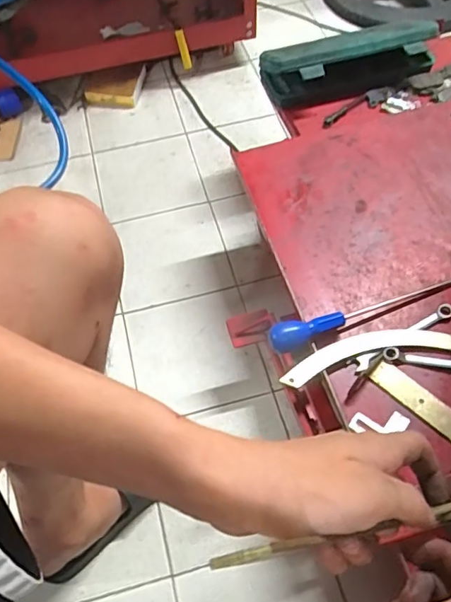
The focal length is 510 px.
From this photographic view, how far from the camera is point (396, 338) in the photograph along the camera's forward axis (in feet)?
1.985

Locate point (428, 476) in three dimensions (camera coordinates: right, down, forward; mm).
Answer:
(119, 103, 306)

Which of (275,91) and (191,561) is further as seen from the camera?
(275,91)

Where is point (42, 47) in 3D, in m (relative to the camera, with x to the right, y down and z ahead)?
(-0.390, -0.541, 1.083)

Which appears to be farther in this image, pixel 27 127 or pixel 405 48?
pixel 27 127

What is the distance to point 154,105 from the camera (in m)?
1.094

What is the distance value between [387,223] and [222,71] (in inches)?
25.38

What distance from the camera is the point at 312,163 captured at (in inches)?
29.93

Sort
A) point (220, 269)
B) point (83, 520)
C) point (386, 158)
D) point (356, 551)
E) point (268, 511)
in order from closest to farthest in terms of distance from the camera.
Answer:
point (268, 511)
point (356, 551)
point (83, 520)
point (386, 158)
point (220, 269)

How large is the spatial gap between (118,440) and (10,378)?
0.062 meters

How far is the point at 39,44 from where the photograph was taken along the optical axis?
3.567 feet

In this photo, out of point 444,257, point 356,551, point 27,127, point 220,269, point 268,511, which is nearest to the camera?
point 268,511

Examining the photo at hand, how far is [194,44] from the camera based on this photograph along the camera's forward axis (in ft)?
3.535

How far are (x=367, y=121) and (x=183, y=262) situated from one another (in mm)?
376

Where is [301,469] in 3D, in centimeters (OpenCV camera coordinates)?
(3.5, 7.8, 24.1)

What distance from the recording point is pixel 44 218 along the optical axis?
0.328 meters

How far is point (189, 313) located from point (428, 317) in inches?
15.08

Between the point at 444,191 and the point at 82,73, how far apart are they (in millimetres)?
783

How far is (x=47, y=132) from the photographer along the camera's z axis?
42.53 inches

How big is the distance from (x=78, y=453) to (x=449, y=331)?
493 mm

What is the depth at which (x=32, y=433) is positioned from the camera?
24.9 cm

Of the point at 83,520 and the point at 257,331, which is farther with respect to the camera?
the point at 257,331

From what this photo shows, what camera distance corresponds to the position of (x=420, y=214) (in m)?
0.690
